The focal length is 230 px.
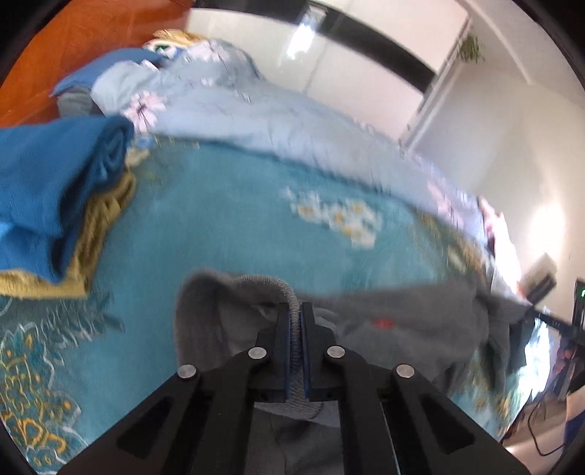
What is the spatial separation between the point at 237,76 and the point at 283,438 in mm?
1172

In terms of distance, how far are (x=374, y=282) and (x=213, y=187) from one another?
28.7cm

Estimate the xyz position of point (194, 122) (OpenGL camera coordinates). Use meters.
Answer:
(-0.208, 0.277, -0.392)

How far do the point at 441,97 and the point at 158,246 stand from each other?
4150 mm

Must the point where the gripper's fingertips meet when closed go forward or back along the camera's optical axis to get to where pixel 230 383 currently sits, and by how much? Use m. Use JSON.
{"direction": "back", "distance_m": 0.069}

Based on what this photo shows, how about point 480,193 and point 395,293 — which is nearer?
point 395,293

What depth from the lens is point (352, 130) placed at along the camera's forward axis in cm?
73.7

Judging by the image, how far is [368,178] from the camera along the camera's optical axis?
0.53 meters

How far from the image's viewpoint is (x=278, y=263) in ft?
0.90

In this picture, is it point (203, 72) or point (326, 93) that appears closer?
point (203, 72)

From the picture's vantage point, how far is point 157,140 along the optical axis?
0.37 m

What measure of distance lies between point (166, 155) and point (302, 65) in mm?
1534

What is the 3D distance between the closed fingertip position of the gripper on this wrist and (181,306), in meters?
0.09

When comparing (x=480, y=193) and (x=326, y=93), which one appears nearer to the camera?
(x=326, y=93)

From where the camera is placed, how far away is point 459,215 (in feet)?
2.13

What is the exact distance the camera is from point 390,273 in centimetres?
34.4

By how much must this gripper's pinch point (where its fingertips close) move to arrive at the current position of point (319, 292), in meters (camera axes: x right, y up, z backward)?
(0.035, -0.016, -0.135)

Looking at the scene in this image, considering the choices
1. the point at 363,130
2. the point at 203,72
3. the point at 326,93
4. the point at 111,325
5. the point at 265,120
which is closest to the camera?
the point at 111,325

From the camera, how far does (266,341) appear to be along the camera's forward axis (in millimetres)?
87

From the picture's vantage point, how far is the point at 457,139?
218.8 cm

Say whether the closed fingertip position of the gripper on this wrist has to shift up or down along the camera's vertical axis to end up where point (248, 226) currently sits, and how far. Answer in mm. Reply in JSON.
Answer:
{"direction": "up", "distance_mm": 68}

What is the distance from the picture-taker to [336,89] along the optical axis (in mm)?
1400

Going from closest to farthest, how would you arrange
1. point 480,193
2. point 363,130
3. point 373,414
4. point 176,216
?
point 373,414 → point 176,216 → point 363,130 → point 480,193

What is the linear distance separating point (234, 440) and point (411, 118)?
7.471 ft

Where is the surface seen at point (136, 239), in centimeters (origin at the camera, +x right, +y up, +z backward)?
(-17.7, 1.3, -21.3)

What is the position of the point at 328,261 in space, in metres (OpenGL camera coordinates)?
(0.052, -0.014, -0.312)

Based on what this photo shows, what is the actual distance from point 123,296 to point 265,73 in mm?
1752
